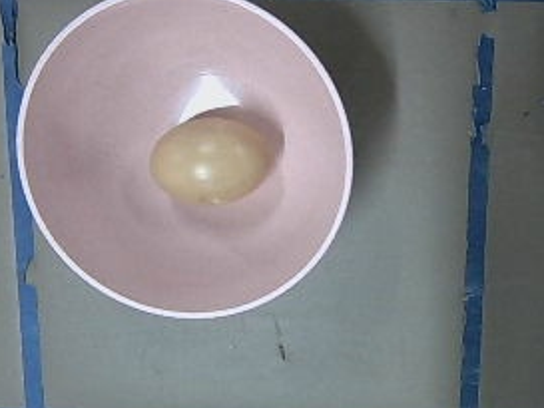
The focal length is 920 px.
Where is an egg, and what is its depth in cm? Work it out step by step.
Position in the image: (214, 160)
Edge pixels: (150, 159), (272, 159)
Span in pixels = 272 - 150 = 122 px
Actual span ~ 5.8 cm
Depth = focal length * actual span / span in pixels = 920 * 5.8 / 122 = 43.7 cm
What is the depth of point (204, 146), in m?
0.435
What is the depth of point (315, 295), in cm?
49.1
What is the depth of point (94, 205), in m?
0.449
